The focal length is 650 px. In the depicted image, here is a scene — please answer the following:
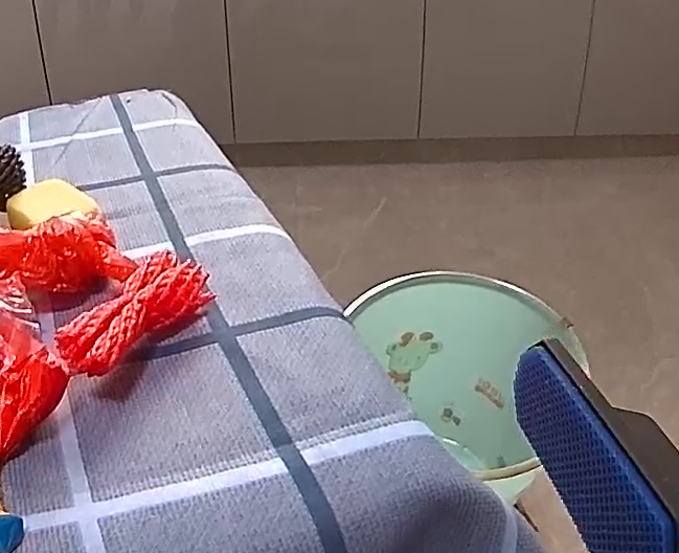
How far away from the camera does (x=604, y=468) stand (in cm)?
9.0

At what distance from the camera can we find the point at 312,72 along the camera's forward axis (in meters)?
1.356

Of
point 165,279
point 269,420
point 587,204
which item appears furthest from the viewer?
point 587,204

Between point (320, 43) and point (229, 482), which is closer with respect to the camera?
point (229, 482)

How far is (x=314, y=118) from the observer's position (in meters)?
1.428

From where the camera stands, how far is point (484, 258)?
4.162 ft

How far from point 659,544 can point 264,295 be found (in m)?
0.362

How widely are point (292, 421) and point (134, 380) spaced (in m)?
0.096

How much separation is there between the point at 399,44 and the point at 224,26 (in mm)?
379

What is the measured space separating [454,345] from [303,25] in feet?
2.934

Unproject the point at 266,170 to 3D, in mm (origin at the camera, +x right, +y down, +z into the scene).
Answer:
(-172, -250, 1510)

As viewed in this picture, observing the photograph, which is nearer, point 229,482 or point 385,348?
point 229,482

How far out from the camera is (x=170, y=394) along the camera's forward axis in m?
0.354

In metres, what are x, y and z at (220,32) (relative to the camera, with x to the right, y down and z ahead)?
(-0.247, -0.511, 1.280)

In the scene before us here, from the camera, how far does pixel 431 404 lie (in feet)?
2.260

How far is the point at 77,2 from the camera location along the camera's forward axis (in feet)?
3.947

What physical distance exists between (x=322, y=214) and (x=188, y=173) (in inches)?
32.87

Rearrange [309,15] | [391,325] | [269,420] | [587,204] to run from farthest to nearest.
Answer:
[587,204]
[309,15]
[391,325]
[269,420]

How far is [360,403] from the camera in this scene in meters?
0.353

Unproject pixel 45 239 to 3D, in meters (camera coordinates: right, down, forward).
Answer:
(-0.189, -0.020, 0.388)

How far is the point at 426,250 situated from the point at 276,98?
47.4 cm

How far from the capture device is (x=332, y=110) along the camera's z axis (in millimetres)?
1418
